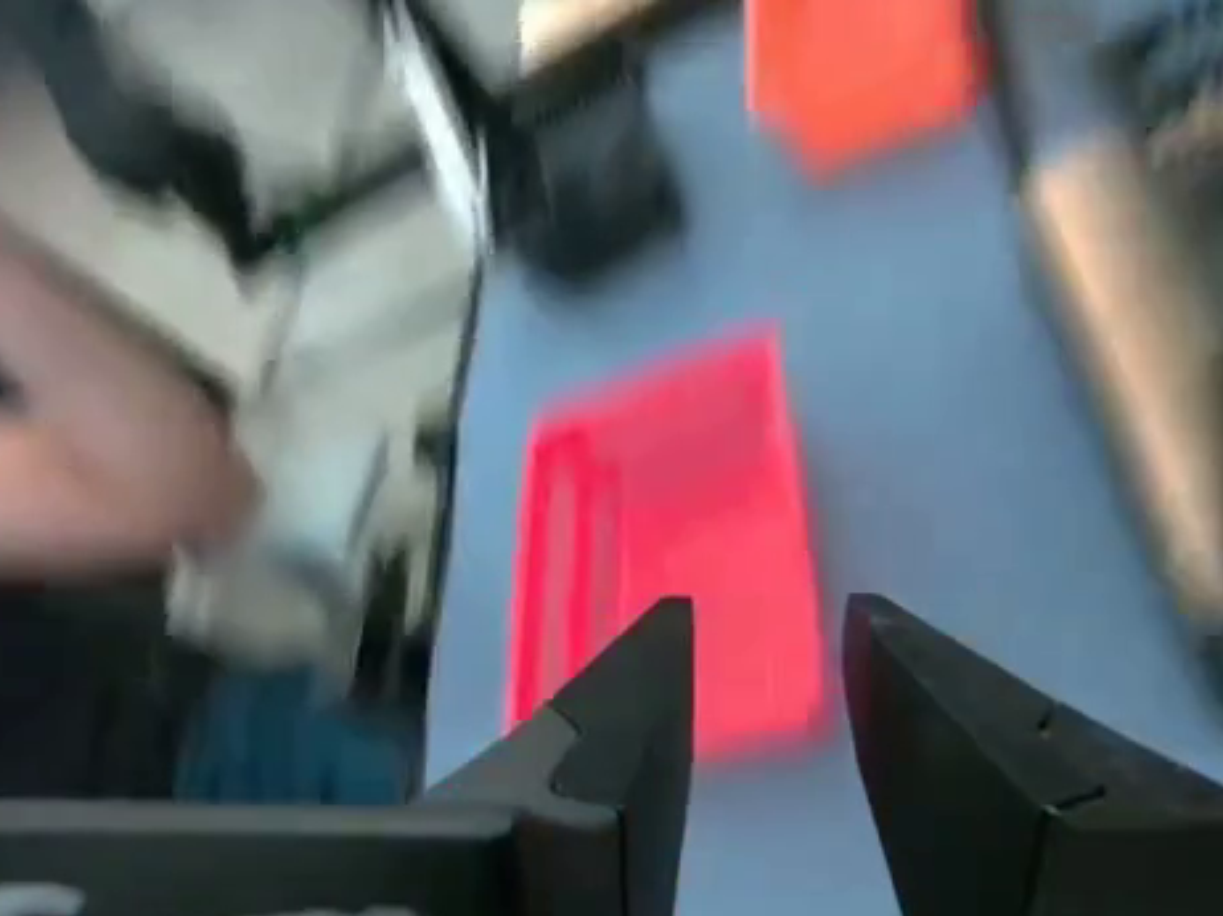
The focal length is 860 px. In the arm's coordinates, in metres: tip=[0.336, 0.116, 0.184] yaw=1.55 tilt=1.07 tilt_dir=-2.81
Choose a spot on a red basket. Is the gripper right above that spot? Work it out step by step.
Red basket: pixel (660, 538)
Spot straight below the gripper: (1066, 867)
Gap right in the image ≈ -0.131 m
Gap up in the image ≈ 0.141 m
Image right, in the arm's axes = (cos(yaw), sin(yaw)) = (cos(1.55), sin(1.55)) = (0.021, 1.000)
Image up, in the arm's axes = (-sin(yaw), cos(yaw)) = (-1.000, 0.021)
Move = gap right × image right + gap up × image up = -0.131 × (0.021, 1.000) + 0.141 × (-1.000, 0.021) = (-0.144, -0.128) m
Target = tip + move = (0.336, 0.116) + (-0.144, -0.128) = (0.192, -0.012) m
Distance to move = √((-0.144)² + (-0.128)²) = 0.193 m
Lined up (within 0.02 m)? 0.193 ≥ 0.02, so no
